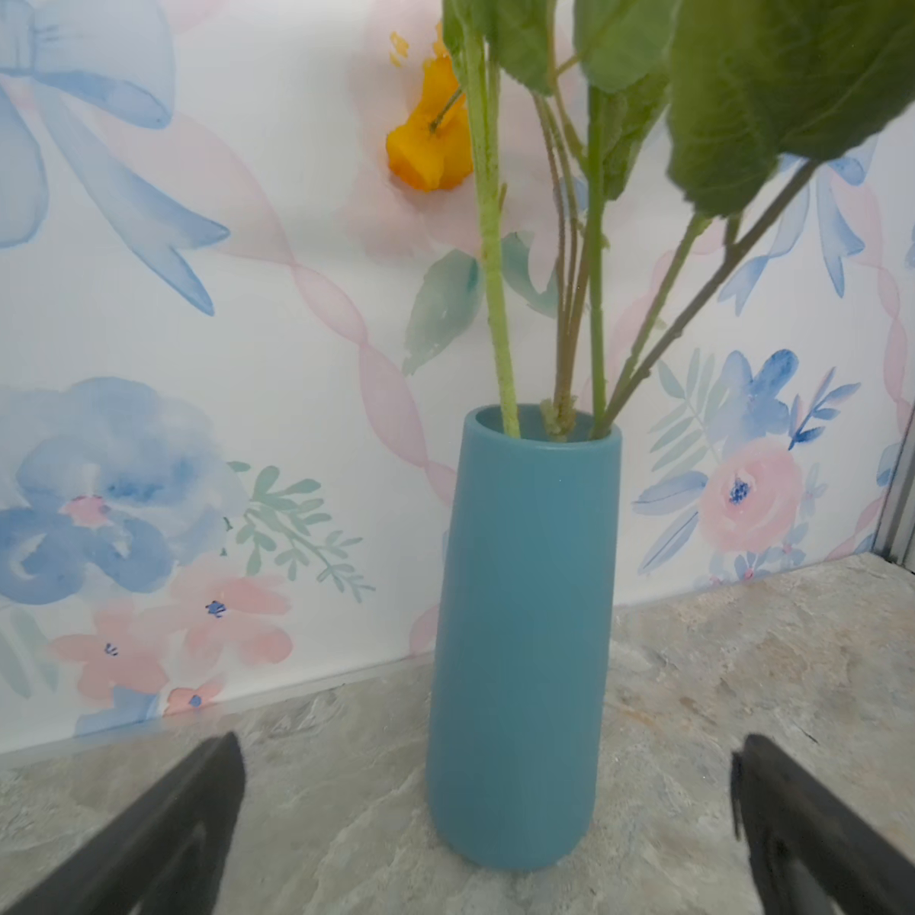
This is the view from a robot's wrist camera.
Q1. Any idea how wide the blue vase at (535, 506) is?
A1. 8.2 centimeters

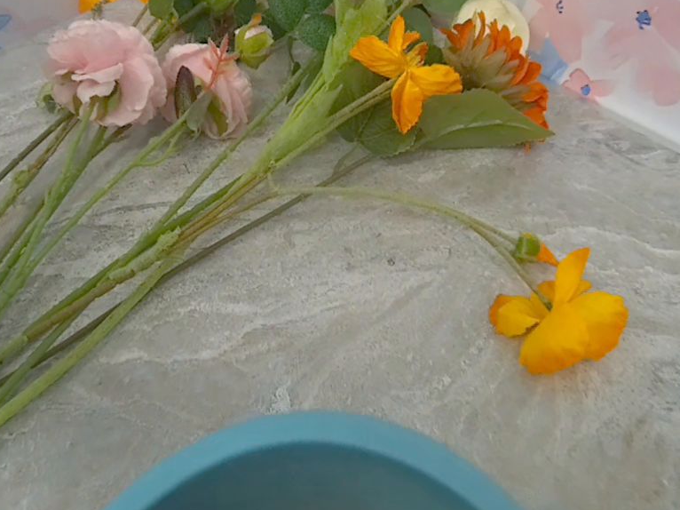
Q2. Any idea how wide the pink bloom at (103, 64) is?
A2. 7.4 centimeters

